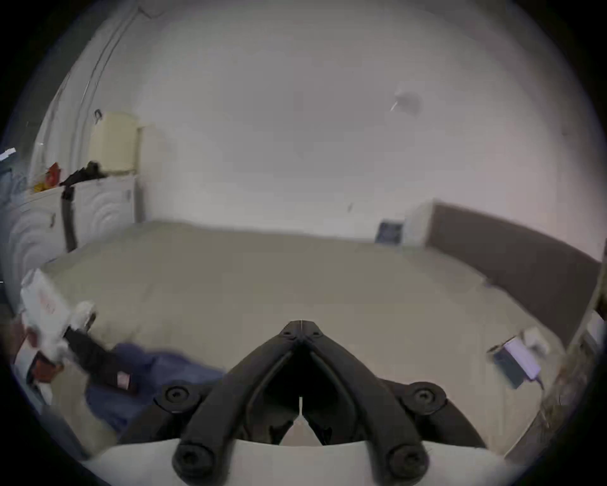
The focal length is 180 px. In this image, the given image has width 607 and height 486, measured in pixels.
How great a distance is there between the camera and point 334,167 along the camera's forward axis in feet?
2.02

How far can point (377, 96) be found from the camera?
1.608ft

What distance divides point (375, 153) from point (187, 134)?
749 mm

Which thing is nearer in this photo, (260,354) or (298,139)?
(260,354)

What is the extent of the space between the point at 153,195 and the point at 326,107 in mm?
852

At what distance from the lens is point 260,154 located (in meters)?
0.60

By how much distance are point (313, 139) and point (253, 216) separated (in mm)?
373

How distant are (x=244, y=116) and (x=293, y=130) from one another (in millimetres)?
194

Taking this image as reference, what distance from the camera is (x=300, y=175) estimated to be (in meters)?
0.63

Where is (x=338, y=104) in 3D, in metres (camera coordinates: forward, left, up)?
(0.514, -0.125, 0.499)

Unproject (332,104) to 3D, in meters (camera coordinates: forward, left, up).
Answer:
(0.516, -0.103, 0.496)

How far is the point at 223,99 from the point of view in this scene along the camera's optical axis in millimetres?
494

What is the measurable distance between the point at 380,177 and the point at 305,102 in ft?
1.31

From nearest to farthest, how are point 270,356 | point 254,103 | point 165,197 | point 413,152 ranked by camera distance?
point 270,356 → point 254,103 → point 413,152 → point 165,197

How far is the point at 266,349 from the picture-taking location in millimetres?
74

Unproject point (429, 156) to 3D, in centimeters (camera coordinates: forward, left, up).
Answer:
(57.9, -53.1, 36.5)

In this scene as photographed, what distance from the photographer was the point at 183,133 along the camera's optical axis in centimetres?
53.8

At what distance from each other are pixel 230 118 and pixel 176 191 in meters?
0.39

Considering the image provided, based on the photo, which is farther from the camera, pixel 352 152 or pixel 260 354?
pixel 352 152

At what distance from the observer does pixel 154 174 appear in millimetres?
605

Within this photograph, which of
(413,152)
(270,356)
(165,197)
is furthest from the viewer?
(165,197)

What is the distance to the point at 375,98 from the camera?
494 millimetres

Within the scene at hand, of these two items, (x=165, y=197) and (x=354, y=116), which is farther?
(x=165, y=197)
